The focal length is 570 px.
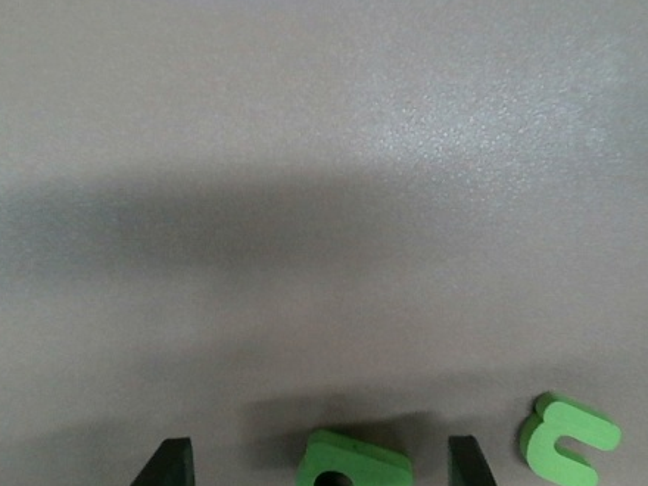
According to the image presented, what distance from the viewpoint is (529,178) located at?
159 mm

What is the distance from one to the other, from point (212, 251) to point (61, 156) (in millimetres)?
50

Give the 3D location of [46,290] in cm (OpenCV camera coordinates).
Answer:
(-8.0, 1.4, 16.9)

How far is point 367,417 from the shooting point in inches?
6.63

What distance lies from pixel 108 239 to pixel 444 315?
3.91 inches

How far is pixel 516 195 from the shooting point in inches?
6.29

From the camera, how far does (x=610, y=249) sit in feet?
0.524

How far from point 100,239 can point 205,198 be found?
0.033 m

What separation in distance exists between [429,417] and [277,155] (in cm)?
8.9

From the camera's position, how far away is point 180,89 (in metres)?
0.162

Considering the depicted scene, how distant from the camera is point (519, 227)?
0.161 metres

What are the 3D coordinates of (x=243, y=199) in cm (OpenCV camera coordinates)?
(-2.2, -1.2, 16.4)

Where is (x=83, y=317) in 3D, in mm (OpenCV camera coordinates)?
(-70, 22, 169)

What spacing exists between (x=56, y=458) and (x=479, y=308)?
0.439 feet

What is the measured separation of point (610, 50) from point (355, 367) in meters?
0.116

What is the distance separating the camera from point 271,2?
15.8cm

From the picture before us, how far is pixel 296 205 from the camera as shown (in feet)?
0.536

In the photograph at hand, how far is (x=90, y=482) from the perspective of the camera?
17.4 cm
